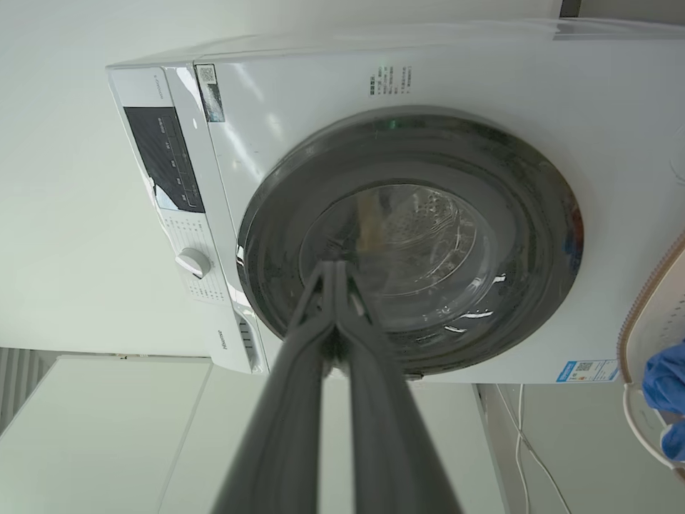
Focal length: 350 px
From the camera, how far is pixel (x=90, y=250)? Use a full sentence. The depth of pixel (x=90, y=250) is 1299 mm.
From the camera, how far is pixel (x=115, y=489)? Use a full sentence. The depth of pixel (x=115, y=489) is 1209 mm.
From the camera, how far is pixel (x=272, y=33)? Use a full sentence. The depth of pixel (x=272, y=33) is 880 mm.
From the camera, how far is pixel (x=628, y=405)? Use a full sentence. The depth of pixel (x=628, y=405) is 493 mm.
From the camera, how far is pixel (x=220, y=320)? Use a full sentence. The depth of pixel (x=220, y=320) is 661 mm.
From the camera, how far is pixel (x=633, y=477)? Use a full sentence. The depth of pixel (x=633, y=477) is 706 mm.
